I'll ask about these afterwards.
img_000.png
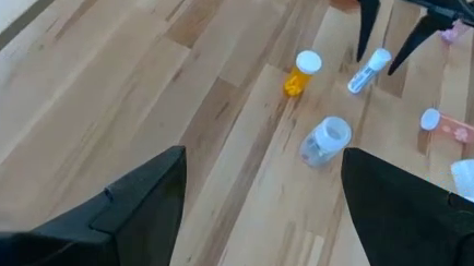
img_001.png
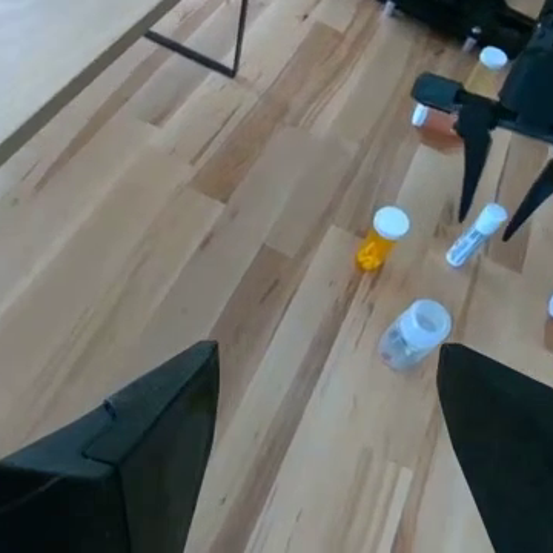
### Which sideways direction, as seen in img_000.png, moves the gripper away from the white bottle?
Left

